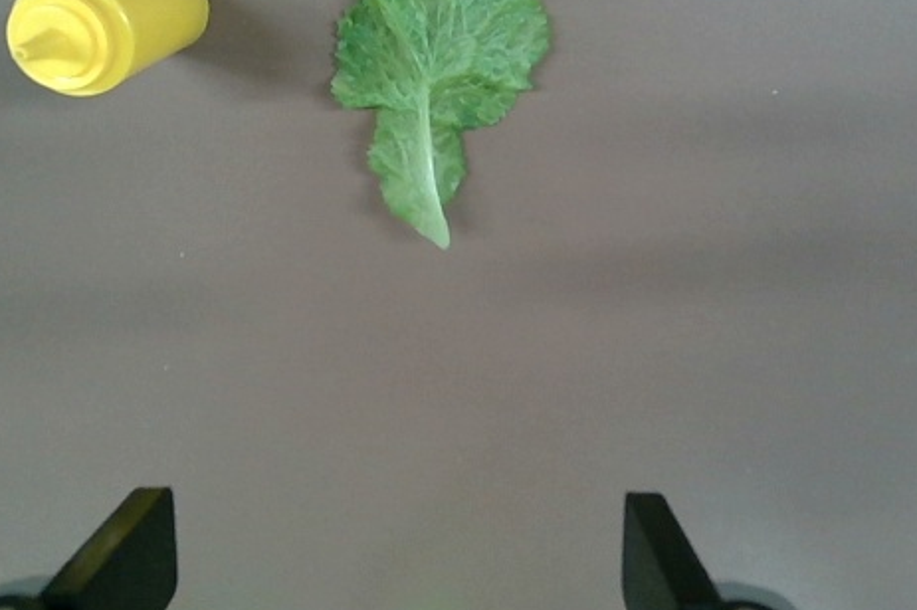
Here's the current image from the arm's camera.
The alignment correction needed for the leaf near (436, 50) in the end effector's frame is 0.003 m right and 0.129 m up.
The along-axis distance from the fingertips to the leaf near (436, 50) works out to 0.283 m.
